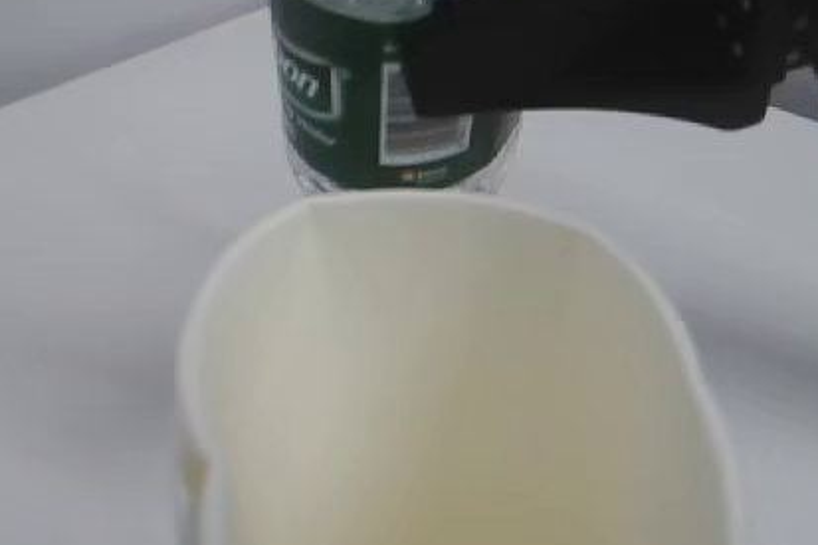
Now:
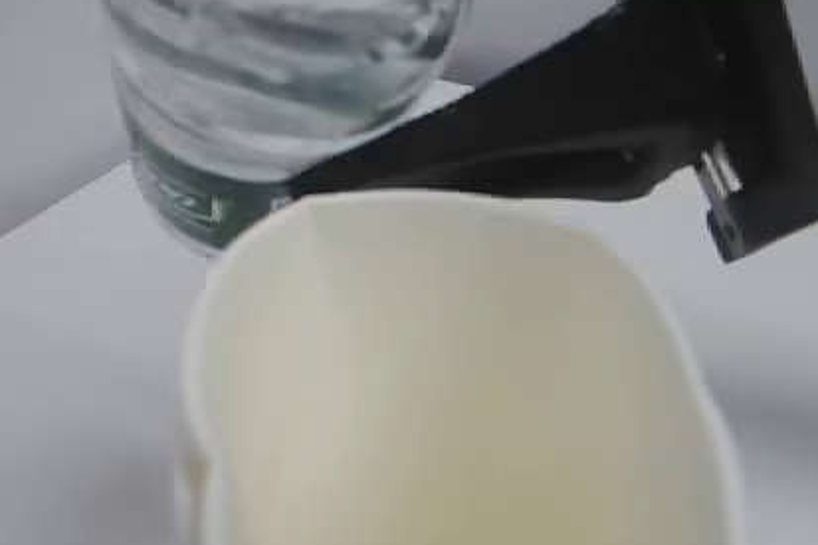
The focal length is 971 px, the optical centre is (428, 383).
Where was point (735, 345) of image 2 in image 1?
[750, 287]
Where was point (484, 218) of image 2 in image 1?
moved
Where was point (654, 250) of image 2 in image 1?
[682, 194]
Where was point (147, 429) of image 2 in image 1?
[159, 281]
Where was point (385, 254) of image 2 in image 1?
moved
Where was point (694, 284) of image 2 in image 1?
[717, 228]
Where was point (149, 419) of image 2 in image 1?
[162, 273]
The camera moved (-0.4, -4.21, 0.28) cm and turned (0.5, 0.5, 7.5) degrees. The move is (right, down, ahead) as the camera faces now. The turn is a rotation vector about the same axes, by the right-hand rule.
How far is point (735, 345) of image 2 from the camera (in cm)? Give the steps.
Same point in image 1: (750, 287)
Lens distortion: small
With the camera's turn undone = (750, 287) rotated by (-0.5, -0.5, -7.5) degrees = (726, 255)
Disparity in y = 255 - 345 = -90 px
Pixels from centre = 255 - 383 = -128 px
Depth = (focal length × move down - pixels from centre × move ahead) / disparity = (971 × (-4.21) - (-128) × 0.28) / (-90) = (-4087.91 - (-35.84)) / (-90) = -4052.07 / (-90) = 45.0 cm
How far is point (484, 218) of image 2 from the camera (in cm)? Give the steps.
Same point in image 1: it moved, so can't triangulate
Depth by eye ≈ 12.9 cm
